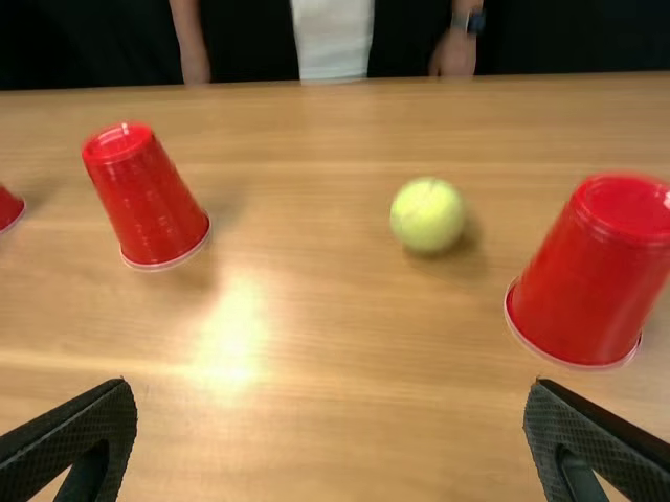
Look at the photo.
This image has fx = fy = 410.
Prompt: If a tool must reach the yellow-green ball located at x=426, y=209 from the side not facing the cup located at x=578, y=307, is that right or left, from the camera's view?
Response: left

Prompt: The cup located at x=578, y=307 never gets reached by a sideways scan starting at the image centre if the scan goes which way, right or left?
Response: left

